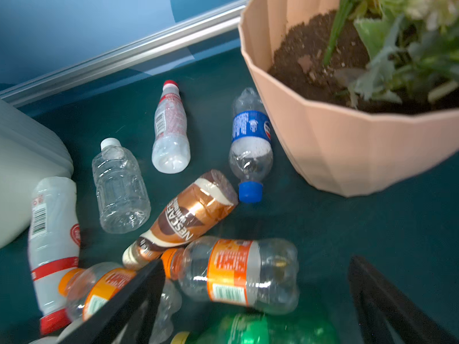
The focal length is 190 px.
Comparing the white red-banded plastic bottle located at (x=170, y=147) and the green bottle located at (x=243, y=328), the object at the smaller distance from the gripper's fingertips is the green bottle.
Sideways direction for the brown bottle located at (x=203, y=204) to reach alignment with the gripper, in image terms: right.
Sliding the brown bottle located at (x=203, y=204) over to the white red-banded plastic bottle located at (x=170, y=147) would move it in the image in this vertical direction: up.
